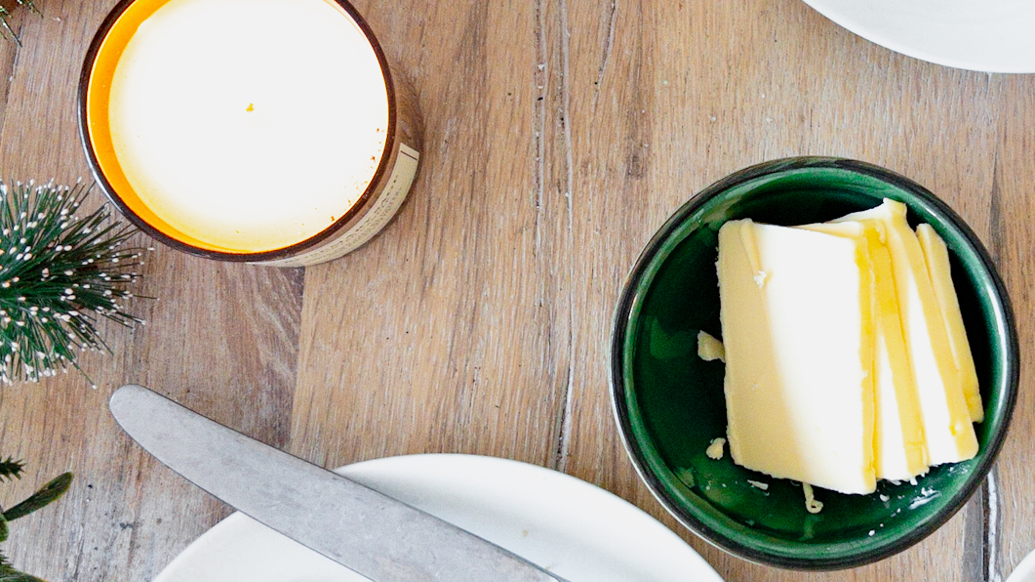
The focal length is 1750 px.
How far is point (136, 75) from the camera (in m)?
0.408
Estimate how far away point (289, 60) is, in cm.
41.2
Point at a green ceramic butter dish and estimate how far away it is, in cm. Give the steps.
Position in the image: (696, 387)
Opposite edges: (756, 167), (816, 563)
Size in the image = √((816 − 756)² + (563 − 167)²) = 401 px
True size ≈ 9.6 cm
Distance = focal length × true size ÷ size in the image = 1750 × 9.6 ÷ 401 = 41.9 cm
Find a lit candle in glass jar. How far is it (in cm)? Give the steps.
Position in the image: (248, 113)
Opposite edges: (97, 37), (404, 193)
Size in the image = √((404 − 97)² + (193 − 37)²) = 344 px
True size ≈ 8.1 cm
Distance = focal length × true size ÷ size in the image = 1750 × 8.1 ÷ 344 = 41.2 cm
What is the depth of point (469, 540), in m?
0.422
